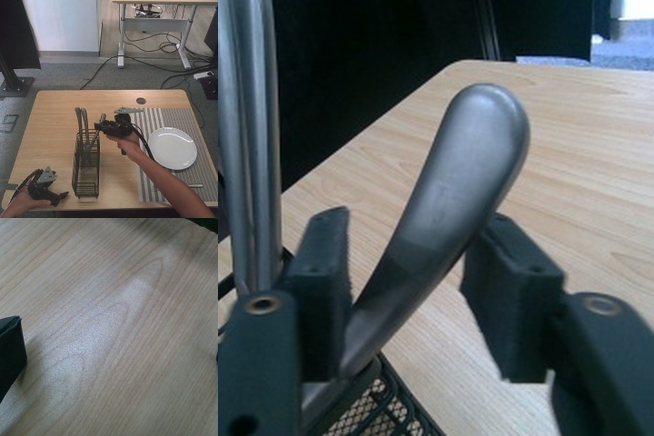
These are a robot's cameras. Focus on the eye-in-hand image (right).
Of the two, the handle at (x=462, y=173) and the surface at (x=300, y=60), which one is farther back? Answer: The surface at (x=300, y=60).
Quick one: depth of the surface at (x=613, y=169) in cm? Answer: Roughly 32.3 cm.
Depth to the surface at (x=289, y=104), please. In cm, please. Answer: Roughly 111.9 cm.
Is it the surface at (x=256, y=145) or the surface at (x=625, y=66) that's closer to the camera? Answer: The surface at (x=256, y=145).
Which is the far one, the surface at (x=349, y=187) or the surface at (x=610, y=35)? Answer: The surface at (x=610, y=35).
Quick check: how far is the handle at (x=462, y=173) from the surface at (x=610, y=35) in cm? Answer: Roughly 202.1 cm.
